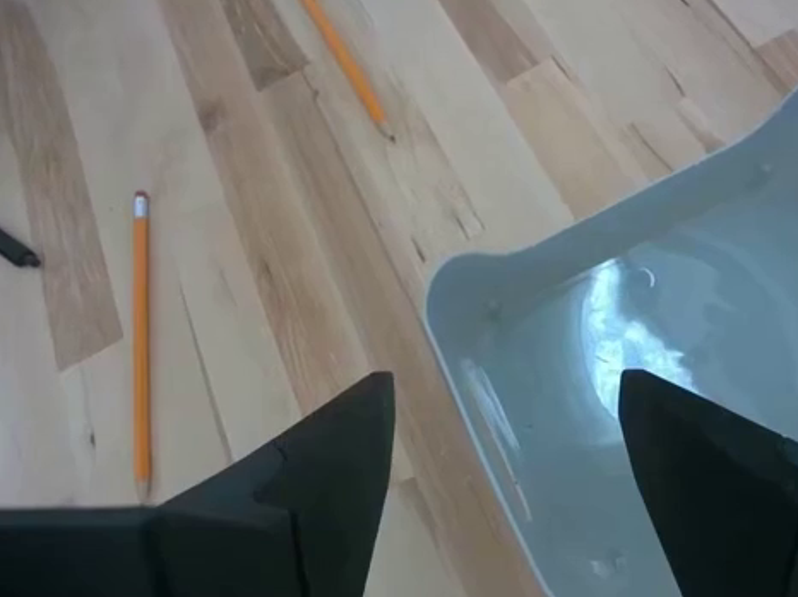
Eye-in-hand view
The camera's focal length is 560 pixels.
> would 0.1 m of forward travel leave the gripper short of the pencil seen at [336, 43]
yes
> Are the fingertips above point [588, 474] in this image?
Yes.
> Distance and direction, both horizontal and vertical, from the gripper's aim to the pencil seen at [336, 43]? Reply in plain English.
The end effector points straight at the pencil seen at [336, 43] after shifting 0.087 m left and 0.082 m up.
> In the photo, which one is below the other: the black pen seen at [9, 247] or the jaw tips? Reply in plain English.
The jaw tips appear below the black pen seen at [9, 247] in the photo.
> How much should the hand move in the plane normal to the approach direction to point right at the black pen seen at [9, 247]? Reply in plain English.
To center the black pen seen at [9, 247] on the tool axis, the gripper moves 0.299 m left and 0.041 m down.
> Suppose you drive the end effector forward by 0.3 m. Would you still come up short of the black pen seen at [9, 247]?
no
